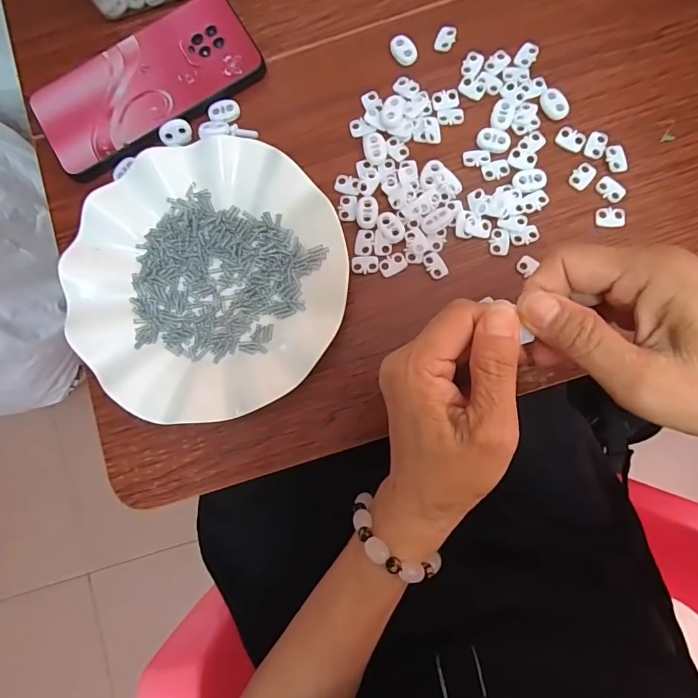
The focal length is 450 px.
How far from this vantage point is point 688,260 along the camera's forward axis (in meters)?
0.181

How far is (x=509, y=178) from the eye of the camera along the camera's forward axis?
0.312 meters

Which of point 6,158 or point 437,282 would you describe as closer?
point 437,282

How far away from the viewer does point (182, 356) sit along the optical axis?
1.001 ft

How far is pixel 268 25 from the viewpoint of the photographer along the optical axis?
0.345 meters

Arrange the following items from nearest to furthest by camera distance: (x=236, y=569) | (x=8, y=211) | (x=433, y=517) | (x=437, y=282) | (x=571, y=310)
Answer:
(x=571, y=310), (x=433, y=517), (x=437, y=282), (x=236, y=569), (x=8, y=211)

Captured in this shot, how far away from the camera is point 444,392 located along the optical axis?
0.693 feet

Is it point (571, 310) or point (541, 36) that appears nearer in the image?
point (571, 310)

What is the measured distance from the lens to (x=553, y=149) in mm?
313

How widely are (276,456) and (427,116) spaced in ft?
0.852

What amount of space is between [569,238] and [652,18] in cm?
18.0

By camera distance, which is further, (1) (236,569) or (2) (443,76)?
(1) (236,569)

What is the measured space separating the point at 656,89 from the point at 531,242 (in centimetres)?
14.5

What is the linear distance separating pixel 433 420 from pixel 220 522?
30.2cm

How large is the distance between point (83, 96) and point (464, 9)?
0.934ft

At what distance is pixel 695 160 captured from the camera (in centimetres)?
30.9

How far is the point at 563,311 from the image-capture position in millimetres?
200

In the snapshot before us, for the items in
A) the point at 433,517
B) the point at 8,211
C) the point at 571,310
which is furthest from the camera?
the point at 8,211

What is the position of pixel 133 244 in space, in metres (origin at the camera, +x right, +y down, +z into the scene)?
(-0.150, -0.072, 0.313)

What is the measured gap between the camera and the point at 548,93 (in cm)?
31.3

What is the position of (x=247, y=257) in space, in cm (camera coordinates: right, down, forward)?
(-7.0, -6.3, 30.9)

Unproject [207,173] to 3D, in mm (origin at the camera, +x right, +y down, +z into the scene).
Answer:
(-98, -122, 313)

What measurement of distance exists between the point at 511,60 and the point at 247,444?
12.90 inches
